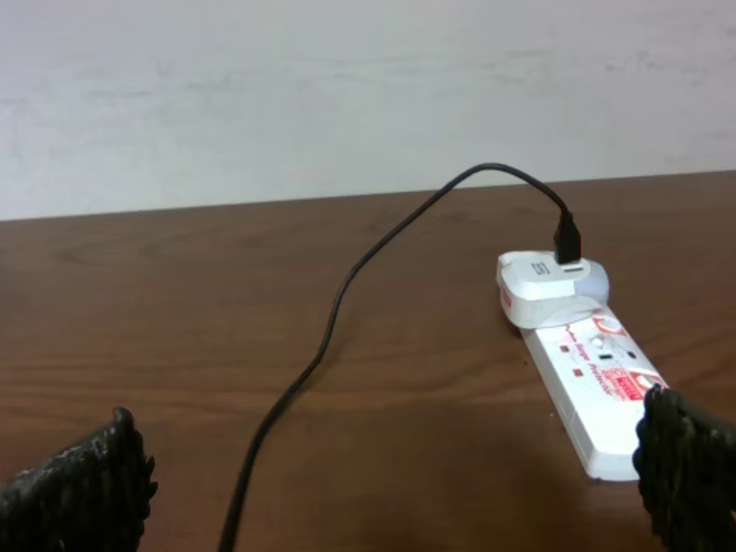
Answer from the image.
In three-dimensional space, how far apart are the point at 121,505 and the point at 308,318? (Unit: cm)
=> 32.6 centimetres
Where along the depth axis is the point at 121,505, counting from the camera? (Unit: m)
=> 0.086 metres
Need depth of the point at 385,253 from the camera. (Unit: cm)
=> 49.6 centimetres
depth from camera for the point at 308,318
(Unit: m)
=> 0.412 metres
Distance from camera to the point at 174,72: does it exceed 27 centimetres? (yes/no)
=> yes
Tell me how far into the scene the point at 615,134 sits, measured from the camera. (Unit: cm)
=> 58.8 centimetres
